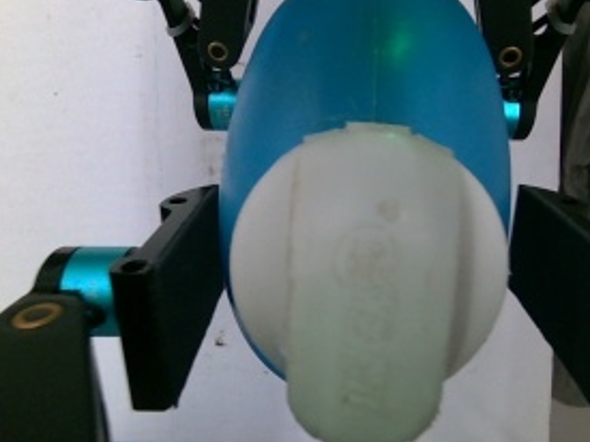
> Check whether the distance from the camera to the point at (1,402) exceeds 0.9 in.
Yes.
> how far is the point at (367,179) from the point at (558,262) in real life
2.1 in.
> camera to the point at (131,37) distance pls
13.8 in.
